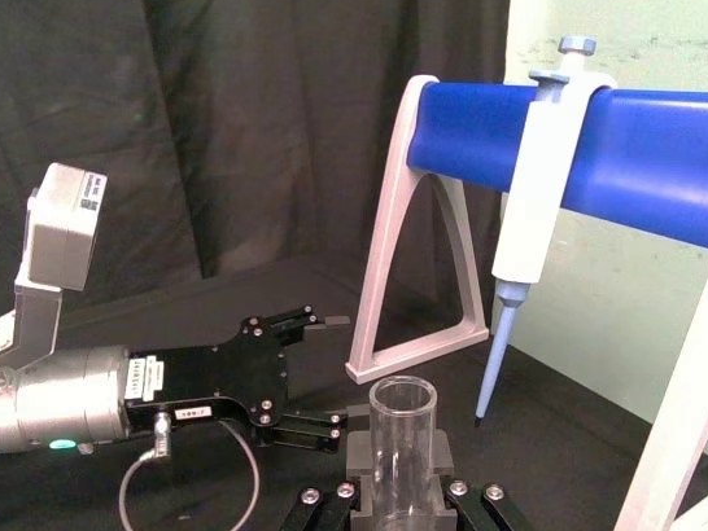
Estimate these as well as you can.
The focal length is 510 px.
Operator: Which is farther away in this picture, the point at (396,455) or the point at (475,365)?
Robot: Probably the point at (475,365).
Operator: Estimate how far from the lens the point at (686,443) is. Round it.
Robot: Close to 24cm.
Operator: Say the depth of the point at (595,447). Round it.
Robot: Roughly 41cm.
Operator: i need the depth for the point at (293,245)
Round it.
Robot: The point at (293,245) sits about 82cm away.
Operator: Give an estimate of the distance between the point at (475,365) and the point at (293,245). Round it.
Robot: ~39cm
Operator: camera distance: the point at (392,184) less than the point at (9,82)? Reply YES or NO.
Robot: YES
